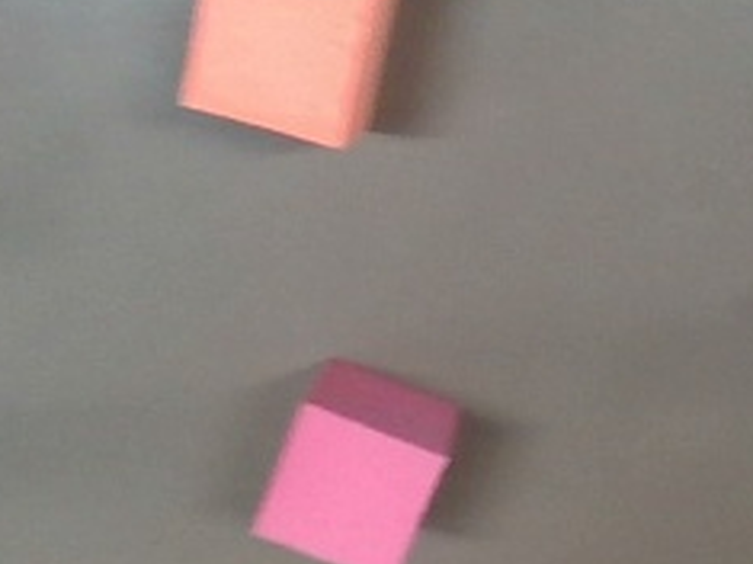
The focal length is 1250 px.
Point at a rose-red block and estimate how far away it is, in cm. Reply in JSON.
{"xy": [357, 472], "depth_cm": 48.2}
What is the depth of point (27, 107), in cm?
51.0
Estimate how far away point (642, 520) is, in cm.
54.6
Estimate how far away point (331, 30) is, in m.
0.436
